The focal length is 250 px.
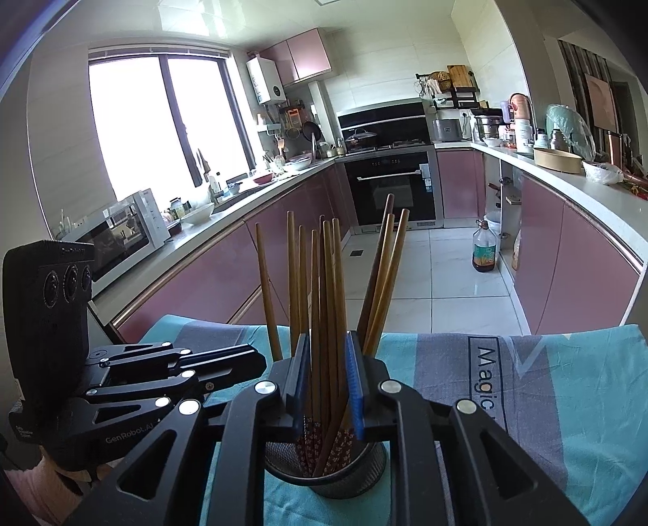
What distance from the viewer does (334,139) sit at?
2.330 metres

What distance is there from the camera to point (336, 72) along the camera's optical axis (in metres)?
1.862

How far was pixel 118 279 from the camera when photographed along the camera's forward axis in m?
0.654

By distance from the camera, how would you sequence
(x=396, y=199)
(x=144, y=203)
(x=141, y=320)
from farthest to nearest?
(x=396, y=199), (x=144, y=203), (x=141, y=320)

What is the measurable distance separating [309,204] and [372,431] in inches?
66.67

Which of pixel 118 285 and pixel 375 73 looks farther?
pixel 375 73

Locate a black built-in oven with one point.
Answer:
(395,190)

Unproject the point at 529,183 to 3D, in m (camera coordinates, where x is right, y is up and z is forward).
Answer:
(0.862, 0.407, 0.729)

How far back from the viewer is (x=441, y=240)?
1896 mm

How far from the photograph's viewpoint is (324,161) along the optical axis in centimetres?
203.8

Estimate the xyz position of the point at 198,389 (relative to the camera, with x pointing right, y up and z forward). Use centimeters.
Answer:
(-7.0, -6.0, 11.4)

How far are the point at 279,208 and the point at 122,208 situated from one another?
825 mm

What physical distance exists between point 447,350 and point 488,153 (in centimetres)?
151.7

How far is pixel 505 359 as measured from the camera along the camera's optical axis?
0.686 ft

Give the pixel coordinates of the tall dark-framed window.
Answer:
(162,121)

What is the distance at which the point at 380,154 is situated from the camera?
6.164 feet

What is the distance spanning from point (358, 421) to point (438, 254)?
1.881 meters

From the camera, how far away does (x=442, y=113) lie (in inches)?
72.36

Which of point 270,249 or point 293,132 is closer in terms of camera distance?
point 270,249
